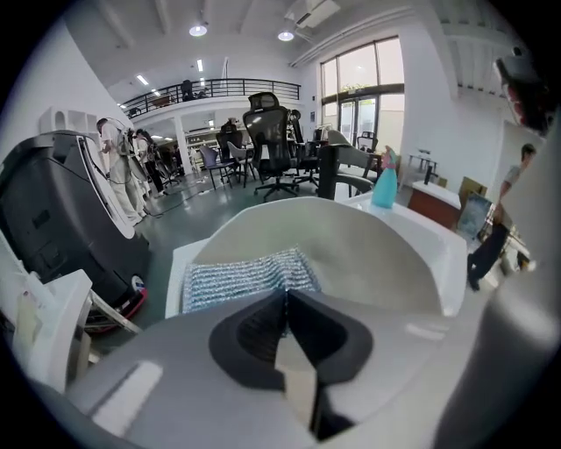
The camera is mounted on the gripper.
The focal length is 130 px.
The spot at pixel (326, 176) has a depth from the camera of twenty-seven centimetres.
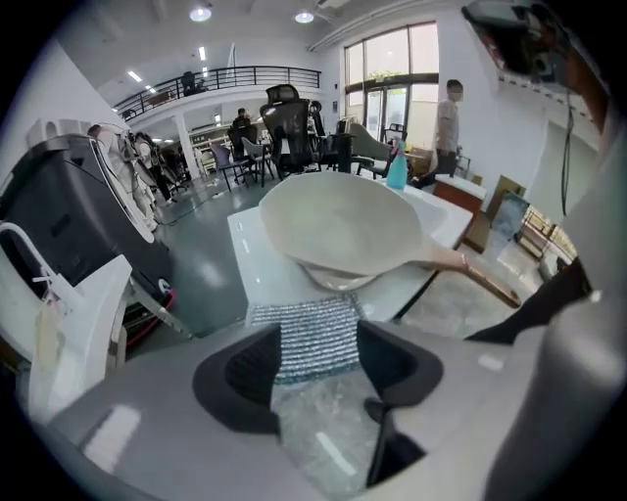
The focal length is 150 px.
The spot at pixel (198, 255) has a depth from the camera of ninety-nine centimetres.
